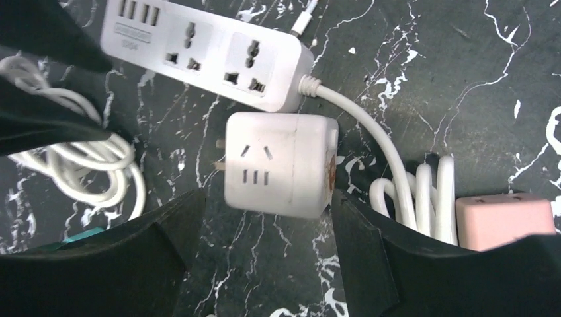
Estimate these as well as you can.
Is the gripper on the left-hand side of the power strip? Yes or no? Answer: No.
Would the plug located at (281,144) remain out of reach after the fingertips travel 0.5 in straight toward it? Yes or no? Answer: Yes.
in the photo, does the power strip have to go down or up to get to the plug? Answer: Down.
